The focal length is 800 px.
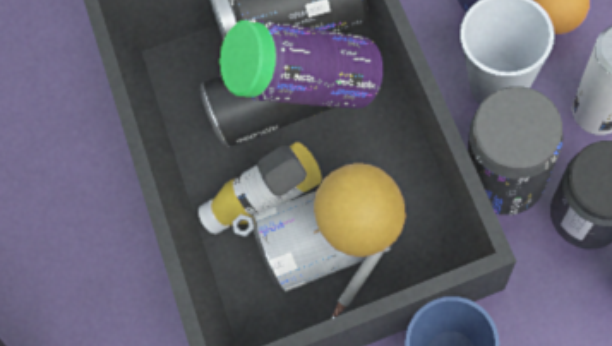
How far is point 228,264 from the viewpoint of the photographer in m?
0.769

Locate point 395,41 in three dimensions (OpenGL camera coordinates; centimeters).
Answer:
(8.3, 12.1, -73.8)

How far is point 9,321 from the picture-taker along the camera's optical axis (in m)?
0.788

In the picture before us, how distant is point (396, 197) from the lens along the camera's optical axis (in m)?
0.632

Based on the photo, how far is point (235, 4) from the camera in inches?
28.84

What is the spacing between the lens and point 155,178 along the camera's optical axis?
68.6cm

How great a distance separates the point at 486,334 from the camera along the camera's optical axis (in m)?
0.643

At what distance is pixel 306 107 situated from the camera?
2.495 ft

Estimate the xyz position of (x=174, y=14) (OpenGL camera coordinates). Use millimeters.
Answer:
(-128, 156, -819)

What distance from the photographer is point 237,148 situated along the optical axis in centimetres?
80.7

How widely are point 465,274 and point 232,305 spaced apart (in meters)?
0.243
